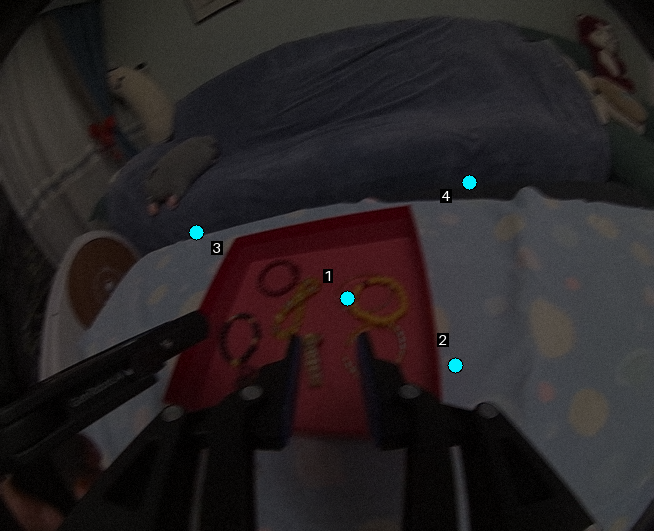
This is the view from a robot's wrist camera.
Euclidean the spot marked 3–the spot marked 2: 40.6 inches
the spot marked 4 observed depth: 28.4 inches
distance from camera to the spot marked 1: 11.1 inches
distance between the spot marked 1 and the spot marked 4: 27.1 inches
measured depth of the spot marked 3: 38.2 inches
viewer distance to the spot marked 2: 7.5 inches
